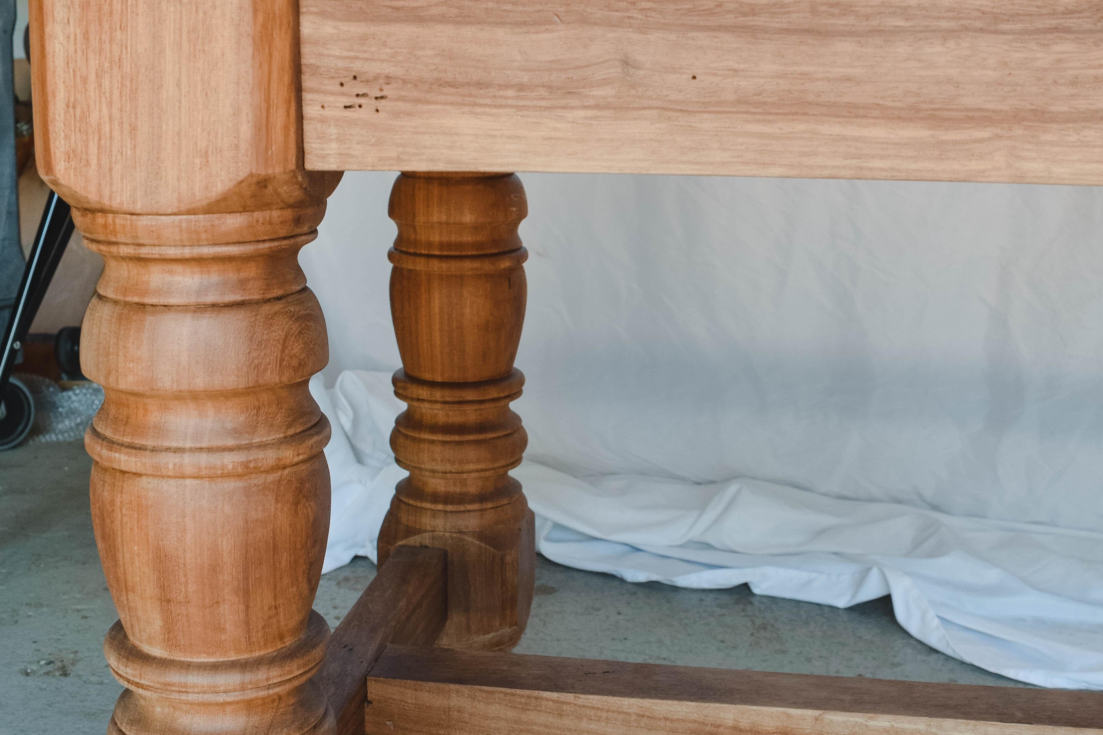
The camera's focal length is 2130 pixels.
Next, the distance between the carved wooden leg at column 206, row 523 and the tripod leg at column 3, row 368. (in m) Close to 1.06m.
